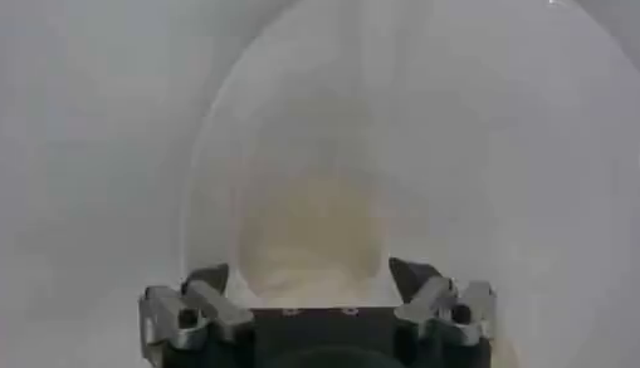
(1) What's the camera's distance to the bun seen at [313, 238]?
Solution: 0.239 meters
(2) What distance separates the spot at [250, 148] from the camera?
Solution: 0.226 meters
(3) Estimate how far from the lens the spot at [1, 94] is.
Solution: 0.205 meters
